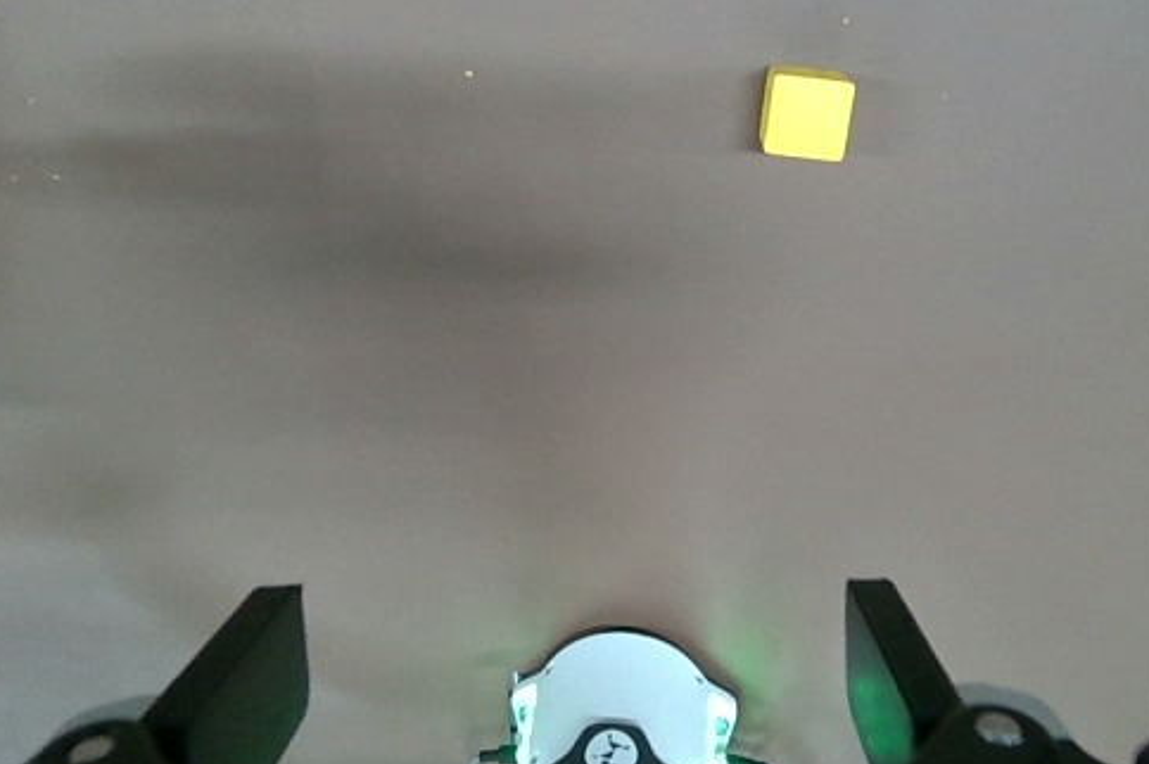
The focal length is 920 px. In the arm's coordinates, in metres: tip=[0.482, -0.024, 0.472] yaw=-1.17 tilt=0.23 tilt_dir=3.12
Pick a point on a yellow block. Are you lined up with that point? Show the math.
Yellow block: at (808, 100)
Going straight down, the gripper lands at: (680, 128)
Gap right in the picture ≈ 0.079 m
Gap up in the picture ≈ 0.026 m
Picture right, in the arm's axes = (cos(yaw), sin(yaw)) = (cos(-1.17), sin(-1.17)) = (0.390, -0.921)
Picture up, in the arm's axes = (-sin(yaw), cos(yaw)) = (0.921, 0.390)
Move = gap right × picture right + gap up × picture up = 0.079 × (0.390, -0.921) + 0.026 × (0.921, 0.390) = (0.055, -0.063) m
Goal = tip + move = (0.482, -0.024) + (0.055, -0.063) = (0.537, -0.087) m
Distance to move = √(0.055² + (-0.063)²) = 0.084 m
Lined up (within 0.02 m)? 0.084 ≥ 0.02, so no
